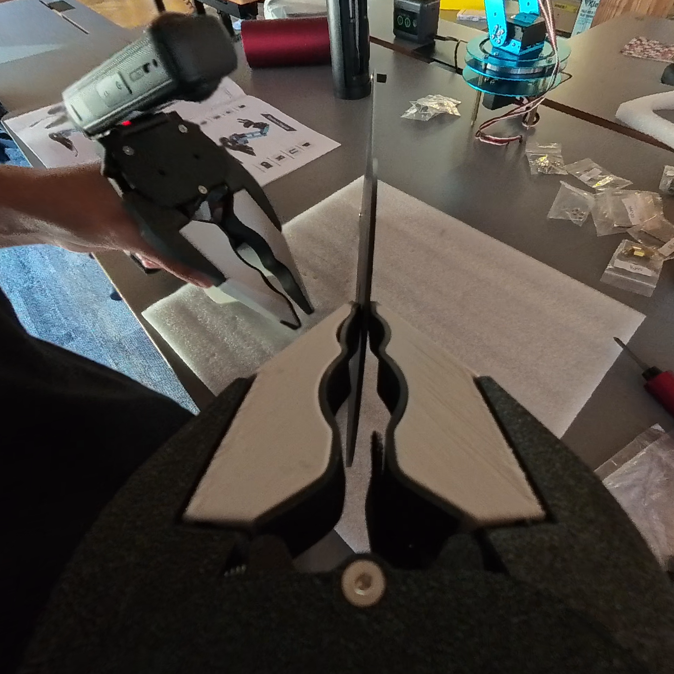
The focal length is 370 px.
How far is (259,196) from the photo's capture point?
0.951 ft

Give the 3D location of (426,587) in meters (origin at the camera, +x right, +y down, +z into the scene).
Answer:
(0.013, 0.034, 0.049)

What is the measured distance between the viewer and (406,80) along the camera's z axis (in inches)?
23.08

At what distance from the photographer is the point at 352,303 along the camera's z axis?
136 millimetres

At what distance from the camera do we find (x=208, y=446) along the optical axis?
0.259 ft

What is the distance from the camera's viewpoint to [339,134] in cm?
50.1

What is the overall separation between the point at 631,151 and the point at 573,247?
204mm

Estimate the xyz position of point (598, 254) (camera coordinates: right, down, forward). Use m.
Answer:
(0.246, -0.077, 0.331)

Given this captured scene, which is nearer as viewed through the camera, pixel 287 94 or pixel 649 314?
pixel 649 314

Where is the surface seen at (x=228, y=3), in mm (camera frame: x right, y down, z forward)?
(-632, -2014, 2379)

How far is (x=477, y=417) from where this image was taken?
0.265 ft

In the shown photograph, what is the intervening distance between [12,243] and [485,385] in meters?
0.337

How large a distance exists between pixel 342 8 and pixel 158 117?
1.232 feet

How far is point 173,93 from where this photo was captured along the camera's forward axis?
0.643ft

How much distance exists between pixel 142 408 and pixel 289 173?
0.323 metres

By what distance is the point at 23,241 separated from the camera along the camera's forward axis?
0.283m

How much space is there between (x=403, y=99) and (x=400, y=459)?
2.000ft

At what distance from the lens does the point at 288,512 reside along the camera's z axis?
2.59 inches

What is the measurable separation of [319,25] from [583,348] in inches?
24.93
